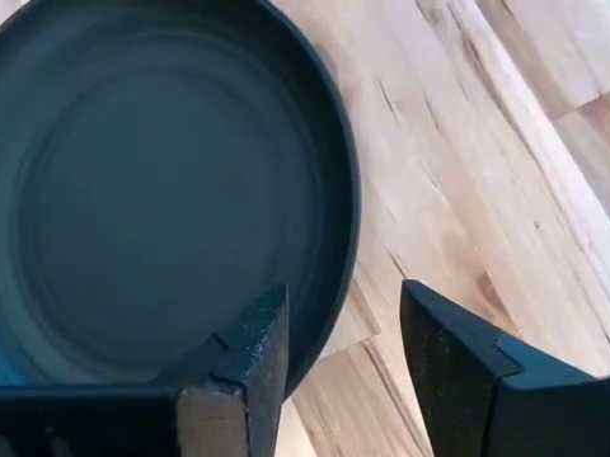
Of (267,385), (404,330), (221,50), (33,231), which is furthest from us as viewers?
(33,231)

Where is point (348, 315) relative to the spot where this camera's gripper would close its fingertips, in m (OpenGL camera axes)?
(0.006, -0.015, -0.051)

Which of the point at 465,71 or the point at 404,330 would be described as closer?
the point at 404,330

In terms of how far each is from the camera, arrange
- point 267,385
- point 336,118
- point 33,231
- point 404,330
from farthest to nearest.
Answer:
point 33,231, point 336,118, point 404,330, point 267,385

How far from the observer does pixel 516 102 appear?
0.150 m

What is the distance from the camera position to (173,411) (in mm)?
35

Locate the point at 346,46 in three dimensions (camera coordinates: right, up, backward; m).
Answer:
(0.017, 0.075, -0.168)

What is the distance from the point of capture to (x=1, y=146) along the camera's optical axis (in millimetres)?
191

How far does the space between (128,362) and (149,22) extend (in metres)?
0.145

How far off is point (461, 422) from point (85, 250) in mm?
172

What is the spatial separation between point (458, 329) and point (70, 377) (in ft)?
0.553

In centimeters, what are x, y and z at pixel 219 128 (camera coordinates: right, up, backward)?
(-3.6, 4.2, -17.3)

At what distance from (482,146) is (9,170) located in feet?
0.684

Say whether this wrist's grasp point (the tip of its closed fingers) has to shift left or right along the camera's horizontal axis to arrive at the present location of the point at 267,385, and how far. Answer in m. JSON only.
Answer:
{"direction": "left", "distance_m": 0.018}

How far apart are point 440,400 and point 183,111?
15.1 cm

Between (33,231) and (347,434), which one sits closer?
(347,434)

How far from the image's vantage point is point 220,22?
165mm

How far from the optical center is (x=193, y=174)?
175 mm

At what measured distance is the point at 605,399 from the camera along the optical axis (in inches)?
1.65

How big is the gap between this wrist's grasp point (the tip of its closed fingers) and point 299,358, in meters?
0.042

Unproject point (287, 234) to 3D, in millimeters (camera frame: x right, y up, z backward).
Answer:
(-7, -2, -161)

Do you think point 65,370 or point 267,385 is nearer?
point 267,385

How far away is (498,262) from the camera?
0.148 m

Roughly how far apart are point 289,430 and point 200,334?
52mm

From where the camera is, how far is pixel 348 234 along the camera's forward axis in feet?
0.453

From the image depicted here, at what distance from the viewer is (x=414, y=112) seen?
0.159 meters

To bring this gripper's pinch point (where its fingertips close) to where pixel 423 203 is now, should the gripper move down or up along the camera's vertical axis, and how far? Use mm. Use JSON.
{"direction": "up", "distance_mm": 28}
